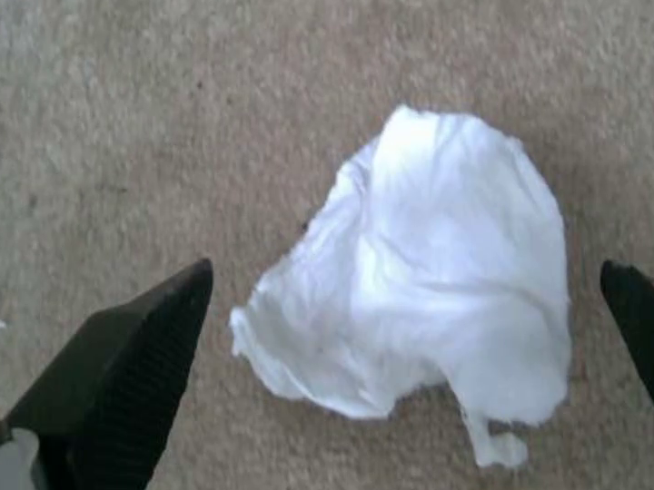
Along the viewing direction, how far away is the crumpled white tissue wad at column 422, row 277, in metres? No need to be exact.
That's 0.12 metres.
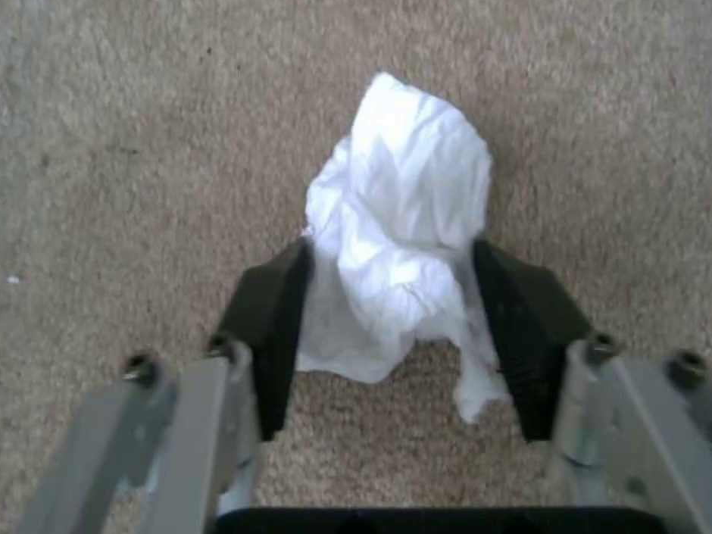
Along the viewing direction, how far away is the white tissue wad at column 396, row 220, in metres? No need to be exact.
That's 0.12 metres.
